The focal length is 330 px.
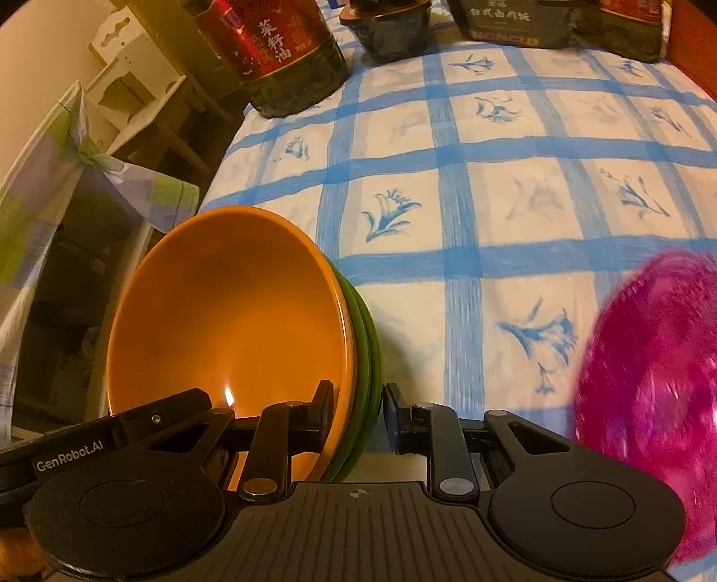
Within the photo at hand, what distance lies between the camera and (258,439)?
0.074 metres

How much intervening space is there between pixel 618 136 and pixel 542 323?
22.1 cm

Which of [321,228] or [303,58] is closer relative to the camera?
[321,228]

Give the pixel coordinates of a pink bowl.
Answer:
(654, 381)

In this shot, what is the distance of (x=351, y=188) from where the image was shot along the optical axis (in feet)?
0.983

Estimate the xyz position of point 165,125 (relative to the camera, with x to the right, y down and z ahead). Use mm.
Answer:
(-773, -743, 1041)

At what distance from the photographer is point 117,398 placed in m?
0.143

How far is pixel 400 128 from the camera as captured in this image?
1.020 feet

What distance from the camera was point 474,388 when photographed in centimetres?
19.9

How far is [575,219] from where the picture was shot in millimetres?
212

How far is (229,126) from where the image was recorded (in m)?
1.431

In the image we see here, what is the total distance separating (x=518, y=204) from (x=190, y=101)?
215.5cm

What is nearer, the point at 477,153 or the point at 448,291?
the point at 448,291

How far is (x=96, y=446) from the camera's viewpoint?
97mm

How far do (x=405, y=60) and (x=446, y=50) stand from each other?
61 mm

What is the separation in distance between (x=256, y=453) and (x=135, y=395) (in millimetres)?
130

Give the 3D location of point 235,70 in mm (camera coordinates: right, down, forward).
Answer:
(-163, -323, 345)

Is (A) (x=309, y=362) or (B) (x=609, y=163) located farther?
(B) (x=609, y=163)
